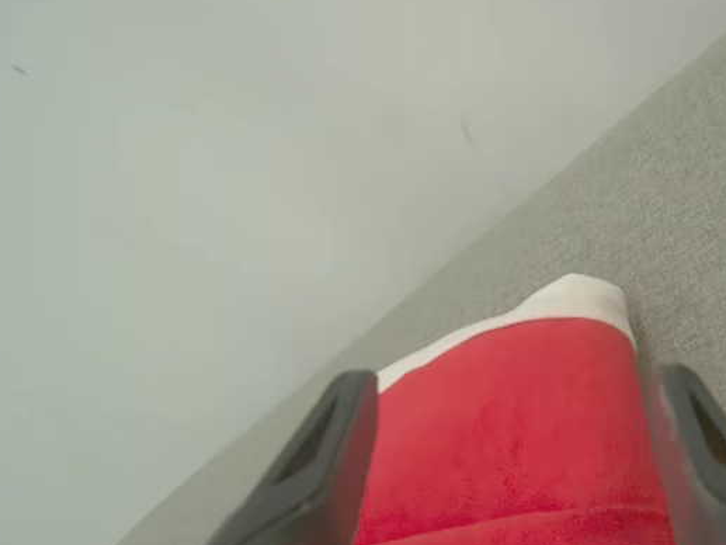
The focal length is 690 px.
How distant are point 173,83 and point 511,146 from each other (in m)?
0.22

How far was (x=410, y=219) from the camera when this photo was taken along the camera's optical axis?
0.52 m

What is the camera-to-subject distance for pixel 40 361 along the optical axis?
681 millimetres

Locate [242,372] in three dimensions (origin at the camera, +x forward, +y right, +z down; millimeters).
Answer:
(655, -104, 91)

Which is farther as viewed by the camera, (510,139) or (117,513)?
(117,513)

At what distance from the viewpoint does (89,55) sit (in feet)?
1.58

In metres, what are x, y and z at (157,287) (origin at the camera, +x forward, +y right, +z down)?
(0.600, -0.157, 0.013)

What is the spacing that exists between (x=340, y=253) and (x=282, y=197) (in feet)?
0.20

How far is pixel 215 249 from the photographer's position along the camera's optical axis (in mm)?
565

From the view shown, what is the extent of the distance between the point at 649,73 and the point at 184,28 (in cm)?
28.5

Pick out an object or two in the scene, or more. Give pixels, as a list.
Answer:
- red garment (511,544)

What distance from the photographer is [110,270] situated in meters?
0.60

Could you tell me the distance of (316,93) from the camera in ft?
1.54

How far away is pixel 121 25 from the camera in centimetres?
46.4

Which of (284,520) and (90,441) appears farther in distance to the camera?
(90,441)

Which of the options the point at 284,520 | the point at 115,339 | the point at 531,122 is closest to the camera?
the point at 284,520

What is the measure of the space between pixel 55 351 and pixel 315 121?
1.122 feet

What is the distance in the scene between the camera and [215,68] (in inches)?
18.52
